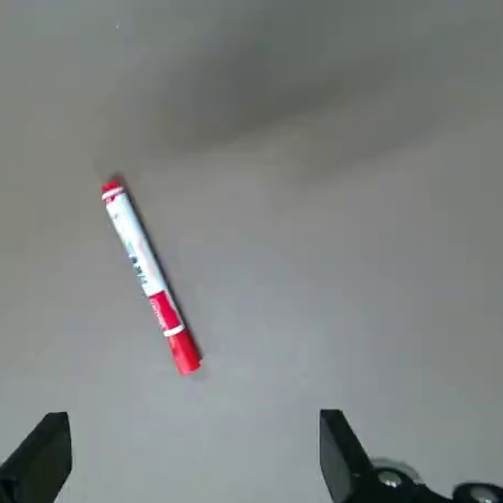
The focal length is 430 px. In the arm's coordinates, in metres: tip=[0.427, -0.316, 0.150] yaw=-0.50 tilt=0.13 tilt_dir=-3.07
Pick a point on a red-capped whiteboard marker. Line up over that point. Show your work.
Red-capped whiteboard marker: at (118, 205)
Spot straight below the gripper: (233, 303)
Error right in the image ≈ -0.076 m
Error up in the image ≈ 0.069 m
Image right, in the arm's axes = (cos(yaw), sin(yaw)) = (cos(-0.50), sin(-0.50)) = (0.878, -0.479)
Image up, in the arm's axes = (-sin(yaw), cos(yaw)) = (0.479, 0.878)
Move = error right × image right + error up × image up = -0.076 × (0.878, -0.479) + 0.069 × (0.479, 0.878) = (-0.034, 0.097) m
New position = tip + move = (0.427, -0.316) + (-0.034, 0.097) = (0.393, -0.219) m
Length of the move = √((-0.034)² + 0.097²) = 0.103 m
Lined up to begin with (within 0.02 m)? 0.103 ≥ 0.02, so no
